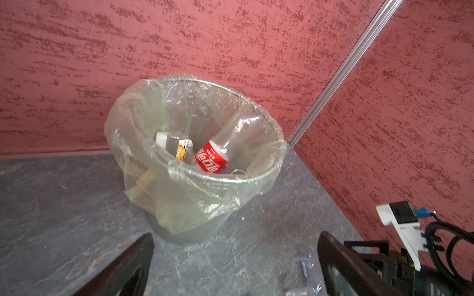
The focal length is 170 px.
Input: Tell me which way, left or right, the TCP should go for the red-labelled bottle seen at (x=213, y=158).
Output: Left.
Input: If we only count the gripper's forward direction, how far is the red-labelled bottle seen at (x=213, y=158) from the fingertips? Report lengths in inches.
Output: Roughly 9.5 inches.
